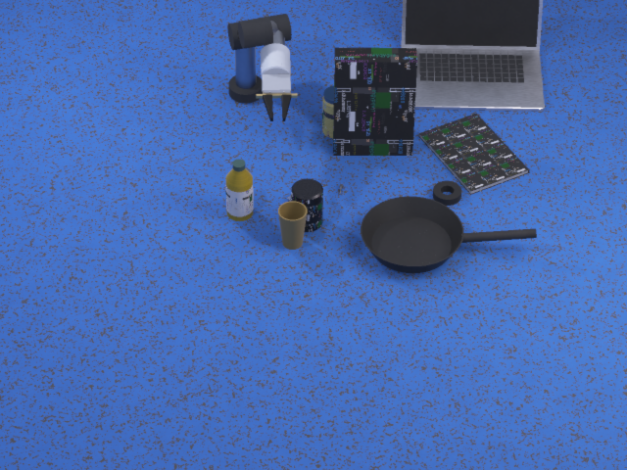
- Give me the range from the camera to the box at (374, 101).
- 5.13 m.
- Say the depth of point (12, 323).
- 4.82 m.
- What is the distance between the camera and point (358, 233)?
- 5.04 m.
- How far from the camera would you say point (45, 122) is?
- 5.33 m.
- How far does the camera sit from the cup at (292, 223)?
- 4.93 m.
